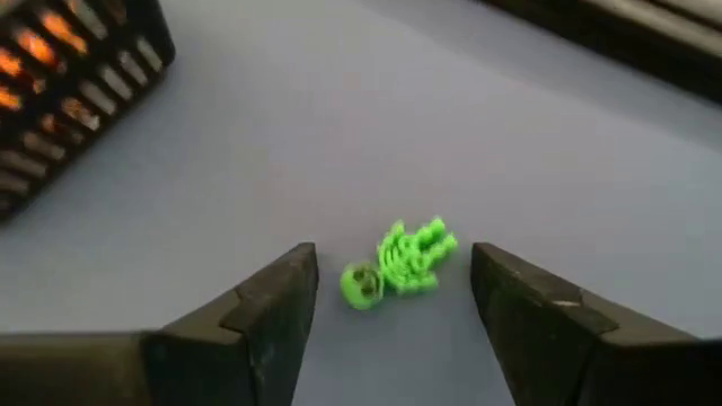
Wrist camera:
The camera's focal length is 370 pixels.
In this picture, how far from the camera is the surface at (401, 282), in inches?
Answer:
Approx. 4.2 in.
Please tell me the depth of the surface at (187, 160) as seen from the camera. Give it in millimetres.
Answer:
Approx. 125 mm.
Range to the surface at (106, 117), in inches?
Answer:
Approx. 4.6 in.
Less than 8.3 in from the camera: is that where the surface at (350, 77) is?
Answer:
Yes.
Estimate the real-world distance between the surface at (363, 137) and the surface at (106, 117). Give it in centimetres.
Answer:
Approx. 8.3 cm.
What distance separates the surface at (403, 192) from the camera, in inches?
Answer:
Approx. 4.7 in.
